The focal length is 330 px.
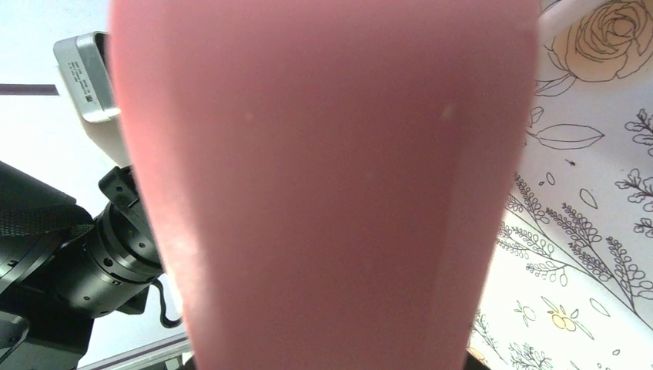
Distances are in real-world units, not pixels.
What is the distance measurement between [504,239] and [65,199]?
242 millimetres

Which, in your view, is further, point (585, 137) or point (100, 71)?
point (100, 71)

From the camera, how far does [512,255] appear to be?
0.449ft

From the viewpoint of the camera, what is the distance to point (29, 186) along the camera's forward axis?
0.18 meters

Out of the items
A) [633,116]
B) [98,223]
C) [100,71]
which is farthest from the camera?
[98,223]

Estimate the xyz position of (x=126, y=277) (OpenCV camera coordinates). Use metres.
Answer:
(-0.127, 0.057, 0.206)

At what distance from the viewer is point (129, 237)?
0.639 ft

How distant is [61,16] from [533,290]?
51.5cm

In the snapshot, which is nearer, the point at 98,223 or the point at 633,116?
the point at 633,116

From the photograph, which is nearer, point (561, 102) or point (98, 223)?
point (561, 102)

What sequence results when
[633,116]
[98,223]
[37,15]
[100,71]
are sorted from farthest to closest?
[37,15], [98,223], [100,71], [633,116]

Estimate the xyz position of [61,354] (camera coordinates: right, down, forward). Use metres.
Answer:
(-0.167, 0.105, 0.205)

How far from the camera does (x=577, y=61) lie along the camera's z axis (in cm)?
9.7

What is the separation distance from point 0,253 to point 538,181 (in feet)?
0.86

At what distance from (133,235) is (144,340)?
0.58 meters

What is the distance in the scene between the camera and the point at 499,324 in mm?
153

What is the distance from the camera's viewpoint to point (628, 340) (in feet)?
0.34

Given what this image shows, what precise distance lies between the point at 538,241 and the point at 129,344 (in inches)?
29.12

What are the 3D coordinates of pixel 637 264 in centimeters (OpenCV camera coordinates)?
(9.0, 2.2, 9.5)

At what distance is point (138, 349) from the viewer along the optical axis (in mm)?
642

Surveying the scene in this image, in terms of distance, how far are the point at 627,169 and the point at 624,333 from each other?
0.172 feet

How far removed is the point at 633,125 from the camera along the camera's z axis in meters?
0.09

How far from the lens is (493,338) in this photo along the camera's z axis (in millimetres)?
159
